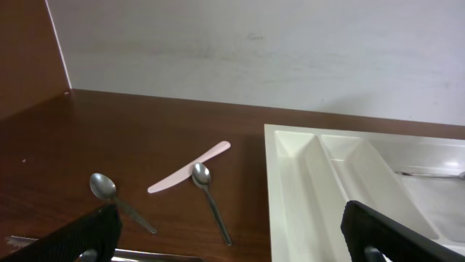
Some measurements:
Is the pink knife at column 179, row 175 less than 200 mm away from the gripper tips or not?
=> No.
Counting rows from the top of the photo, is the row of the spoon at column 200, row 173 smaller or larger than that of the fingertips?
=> The row number is smaller for the spoon at column 200, row 173.
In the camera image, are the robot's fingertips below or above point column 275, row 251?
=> In the camera image, the robot's fingertips are above point column 275, row 251.
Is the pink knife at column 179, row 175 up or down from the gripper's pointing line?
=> Move the gripper down.
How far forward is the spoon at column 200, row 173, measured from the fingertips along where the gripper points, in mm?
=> Something like 215 mm.
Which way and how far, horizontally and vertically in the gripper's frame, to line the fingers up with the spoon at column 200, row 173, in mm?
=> It's 48 mm to the left and 137 mm down.
